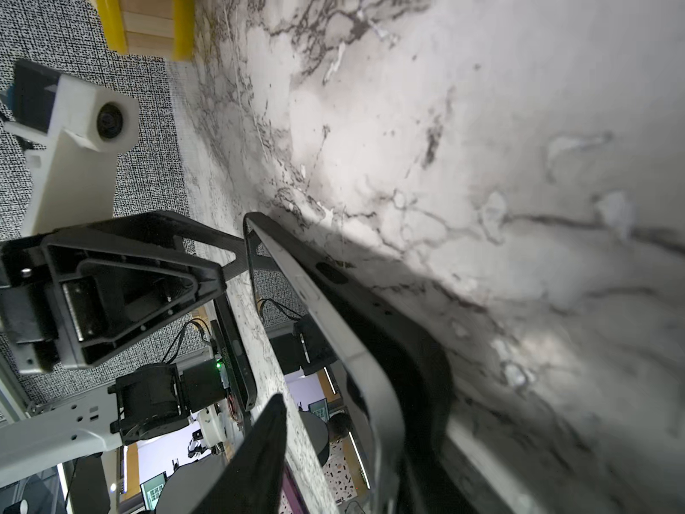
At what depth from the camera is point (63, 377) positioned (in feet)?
2.10

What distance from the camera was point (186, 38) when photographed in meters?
0.24

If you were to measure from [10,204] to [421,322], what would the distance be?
0.71 m

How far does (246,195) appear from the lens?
20.5 centimetres

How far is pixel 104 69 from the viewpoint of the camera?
46.4 centimetres

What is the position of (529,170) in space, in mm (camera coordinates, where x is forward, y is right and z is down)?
(52, 34, -15)

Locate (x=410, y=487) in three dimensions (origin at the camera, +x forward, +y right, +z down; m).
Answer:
(0.065, 0.015, 0.048)

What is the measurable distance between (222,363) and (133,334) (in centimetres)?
33.3

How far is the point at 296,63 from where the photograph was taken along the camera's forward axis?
11.2cm

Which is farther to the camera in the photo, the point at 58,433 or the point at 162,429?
the point at 162,429

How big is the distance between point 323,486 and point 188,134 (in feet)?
1.32

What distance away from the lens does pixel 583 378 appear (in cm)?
5.3

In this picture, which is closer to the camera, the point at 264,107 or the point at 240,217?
the point at 264,107

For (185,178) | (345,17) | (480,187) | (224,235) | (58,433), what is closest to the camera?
(480,187)

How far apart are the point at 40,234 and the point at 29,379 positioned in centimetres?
72.1

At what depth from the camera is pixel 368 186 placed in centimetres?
9.1

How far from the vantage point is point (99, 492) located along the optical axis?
2.649 ft
